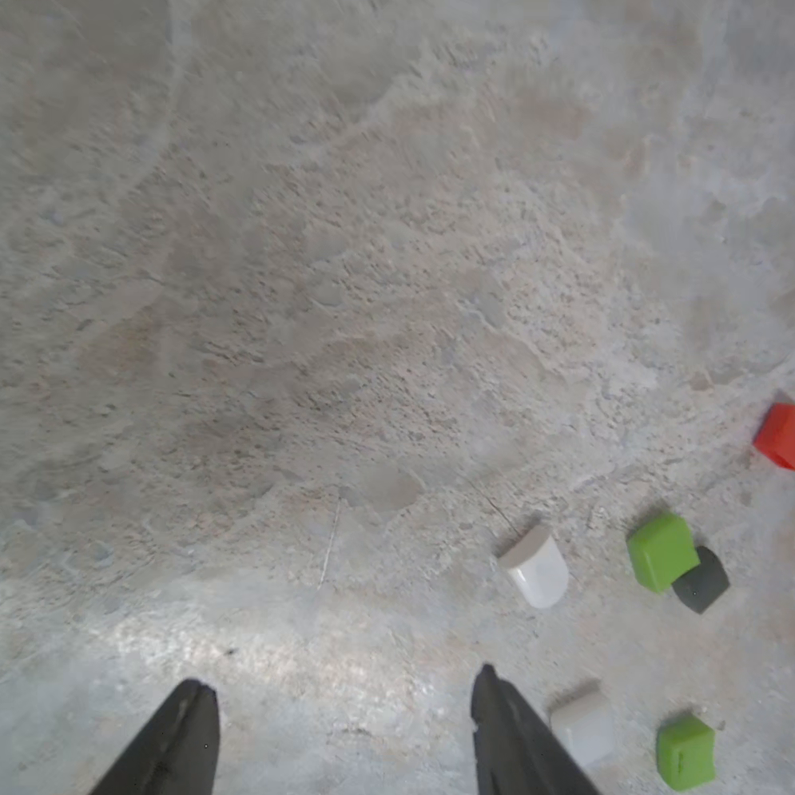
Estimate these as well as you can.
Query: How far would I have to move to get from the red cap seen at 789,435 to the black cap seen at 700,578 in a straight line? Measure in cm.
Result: Around 5.2 cm
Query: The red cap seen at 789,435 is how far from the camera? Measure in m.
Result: Around 0.173 m
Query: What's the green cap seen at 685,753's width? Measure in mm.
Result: Around 21 mm
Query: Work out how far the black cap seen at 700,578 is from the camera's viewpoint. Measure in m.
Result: Around 0.171 m
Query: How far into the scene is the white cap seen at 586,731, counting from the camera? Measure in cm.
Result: Around 17.0 cm
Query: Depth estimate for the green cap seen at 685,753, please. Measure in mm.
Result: Around 178 mm
